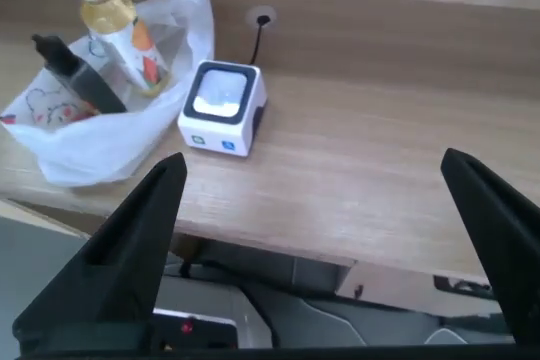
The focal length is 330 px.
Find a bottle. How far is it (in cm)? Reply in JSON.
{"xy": [113, 23], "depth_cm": 41.2}
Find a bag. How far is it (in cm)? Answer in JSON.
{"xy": [91, 150], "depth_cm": 40.5}
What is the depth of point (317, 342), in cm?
99.7
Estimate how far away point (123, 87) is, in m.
0.54
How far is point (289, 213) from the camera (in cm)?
43.0
